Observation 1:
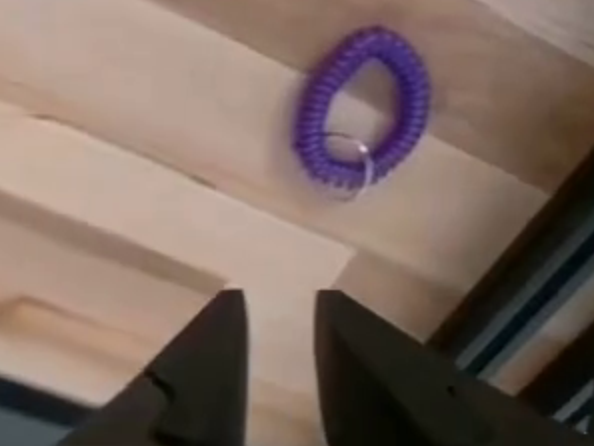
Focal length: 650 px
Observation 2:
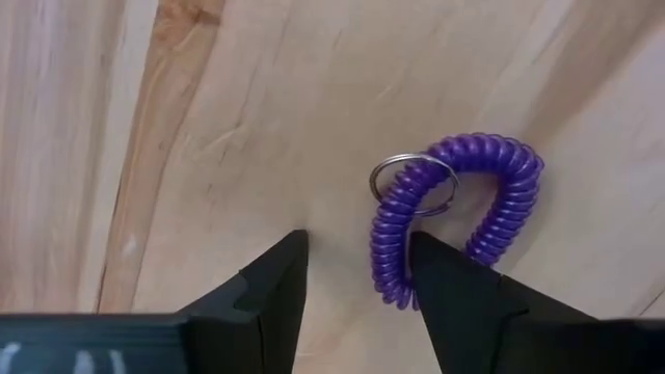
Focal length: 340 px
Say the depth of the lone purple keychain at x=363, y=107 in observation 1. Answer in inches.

Estimated at 9.0 inches.

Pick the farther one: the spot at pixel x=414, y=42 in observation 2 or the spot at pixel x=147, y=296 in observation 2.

The spot at pixel x=147, y=296 in observation 2 is more distant.

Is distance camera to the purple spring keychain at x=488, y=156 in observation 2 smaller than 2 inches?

no

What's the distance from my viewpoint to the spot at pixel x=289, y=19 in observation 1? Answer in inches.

Close to 8.2 inches.

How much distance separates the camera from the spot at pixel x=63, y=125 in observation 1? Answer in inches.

Estimated at 8.8 inches.

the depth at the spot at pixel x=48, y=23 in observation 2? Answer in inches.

Somewhere near 3.0 inches.

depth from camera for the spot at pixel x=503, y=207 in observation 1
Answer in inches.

Around 10.0 inches.

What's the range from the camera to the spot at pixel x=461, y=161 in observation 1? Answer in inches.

It's 9.6 inches away.

